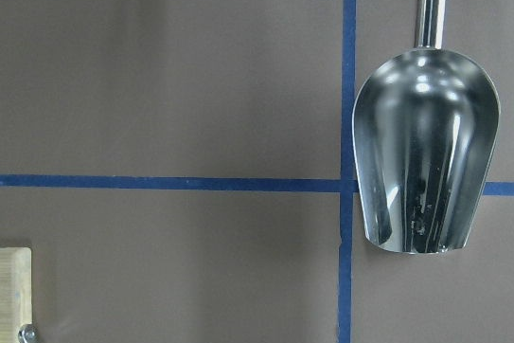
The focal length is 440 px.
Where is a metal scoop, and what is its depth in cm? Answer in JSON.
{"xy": [426, 154], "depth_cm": 31.0}
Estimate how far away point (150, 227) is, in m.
0.355
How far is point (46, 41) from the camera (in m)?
0.369
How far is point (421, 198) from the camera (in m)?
0.313
